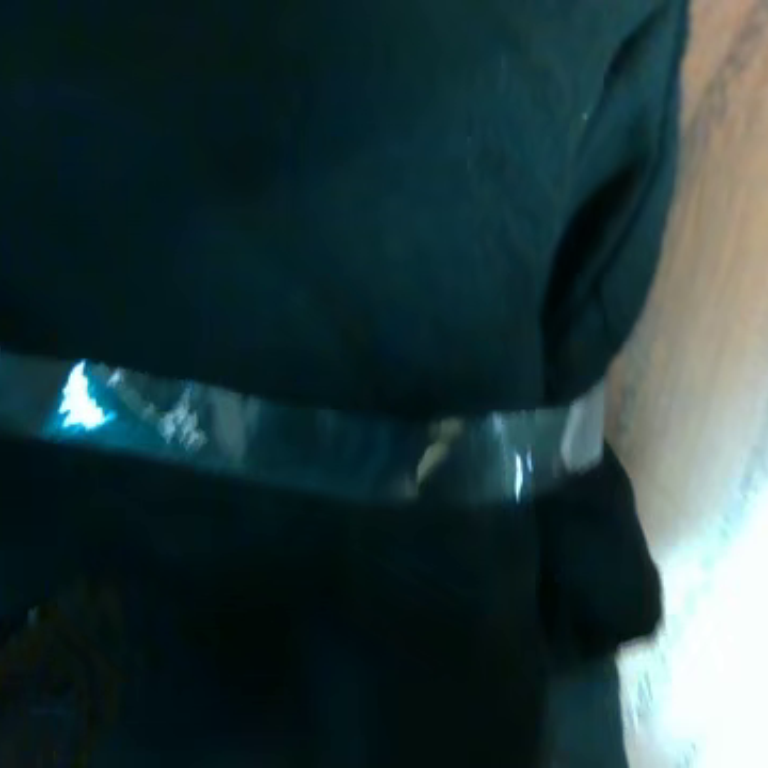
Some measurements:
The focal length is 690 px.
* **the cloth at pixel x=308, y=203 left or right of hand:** left
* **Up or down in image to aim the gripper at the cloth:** up
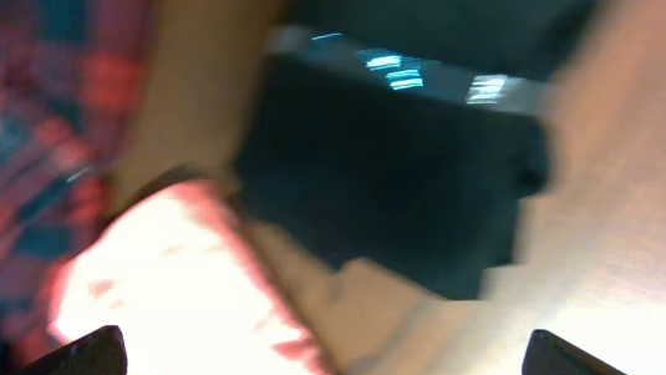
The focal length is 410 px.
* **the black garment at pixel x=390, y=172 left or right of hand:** right
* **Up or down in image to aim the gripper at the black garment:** up
